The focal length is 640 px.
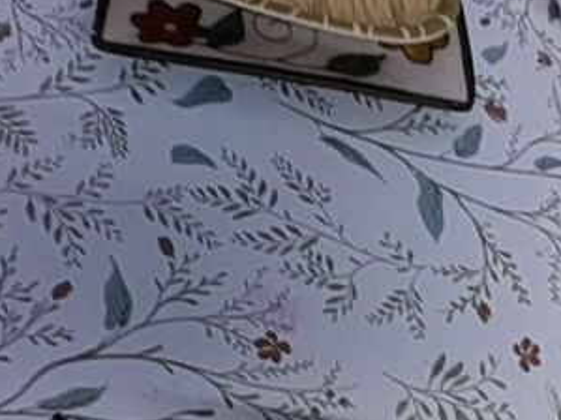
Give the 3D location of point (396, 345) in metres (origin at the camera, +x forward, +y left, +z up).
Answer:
(0.284, -0.052, -0.062)

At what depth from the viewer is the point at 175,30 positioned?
0.323 m

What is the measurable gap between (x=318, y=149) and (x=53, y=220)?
5.34 inches

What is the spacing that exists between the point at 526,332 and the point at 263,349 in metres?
0.133

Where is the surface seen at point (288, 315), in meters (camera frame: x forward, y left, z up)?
(0.280, -0.003, -0.047)

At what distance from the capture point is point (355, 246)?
303mm

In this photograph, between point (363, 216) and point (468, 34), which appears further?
point (468, 34)

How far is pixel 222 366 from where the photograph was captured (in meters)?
0.263

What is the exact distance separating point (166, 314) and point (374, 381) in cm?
9.5

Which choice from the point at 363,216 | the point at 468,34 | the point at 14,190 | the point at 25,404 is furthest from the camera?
the point at 468,34

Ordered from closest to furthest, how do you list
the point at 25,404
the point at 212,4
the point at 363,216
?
the point at 25,404, the point at 363,216, the point at 212,4

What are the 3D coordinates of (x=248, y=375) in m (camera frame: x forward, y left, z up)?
(0.263, 0.014, -0.070)

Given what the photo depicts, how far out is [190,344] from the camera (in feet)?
0.867

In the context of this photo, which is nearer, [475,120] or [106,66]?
[106,66]

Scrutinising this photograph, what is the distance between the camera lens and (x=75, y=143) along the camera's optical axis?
29.4 centimetres

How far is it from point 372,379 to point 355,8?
202 millimetres

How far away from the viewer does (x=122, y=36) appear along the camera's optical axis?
1.007 feet

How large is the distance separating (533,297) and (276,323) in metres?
0.137

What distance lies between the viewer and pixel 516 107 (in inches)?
14.68

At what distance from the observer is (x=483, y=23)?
40.3cm

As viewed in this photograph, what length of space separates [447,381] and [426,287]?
0.047m

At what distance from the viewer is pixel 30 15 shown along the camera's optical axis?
0.322 metres
